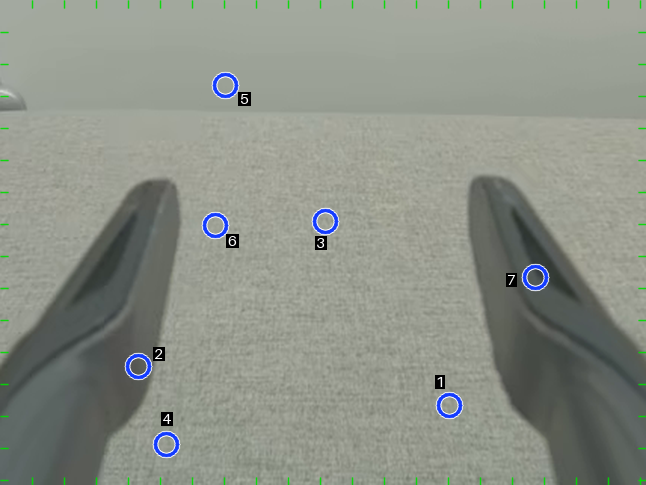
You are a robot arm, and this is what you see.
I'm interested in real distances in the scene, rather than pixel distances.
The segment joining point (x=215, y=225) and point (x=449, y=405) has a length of 0.144 metres.
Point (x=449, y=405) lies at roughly 0.278 metres from the camera.
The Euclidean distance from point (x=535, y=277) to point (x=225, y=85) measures 0.664 metres.
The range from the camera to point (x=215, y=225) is 0.359 metres.
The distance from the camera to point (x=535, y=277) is 0.088 metres.
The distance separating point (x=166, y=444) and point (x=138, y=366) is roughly 0.186 metres.
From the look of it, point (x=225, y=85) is 0.721 metres from the camera.
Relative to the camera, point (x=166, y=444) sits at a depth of 0.262 metres.
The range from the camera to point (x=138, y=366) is 0.087 metres.
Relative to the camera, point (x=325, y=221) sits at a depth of 0.362 metres.
